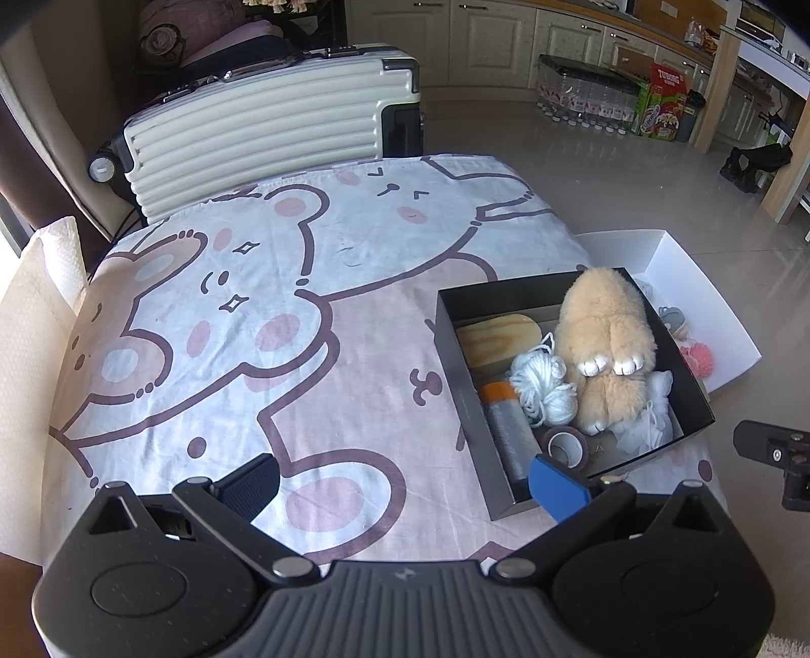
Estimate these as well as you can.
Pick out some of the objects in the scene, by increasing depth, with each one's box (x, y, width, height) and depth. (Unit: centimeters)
grey cylinder: [485, 399, 56, 84]; 26.1 cm
white yarn ball: [509, 334, 68, 93]; 27.6 cm
tape roll: [540, 426, 49, 46]; 27.7 cm
beige plush toy: [555, 268, 101, 167]; 27.8 cm
black box: [434, 272, 280, 248]; 32.2 cm
wooden board: [457, 313, 86, 62]; 32.4 cm
silver suitcase: [94, 45, 328, 177]; 43.0 cm
pink pom-pom: [680, 343, 34, 36]; 50.4 cm
white box: [576, 229, 185, 165]; 61.8 cm
water bottle pack: [537, 55, 102, 80]; 99.3 cm
red green cardboard box: [634, 63, 53, 78]; 99.5 cm

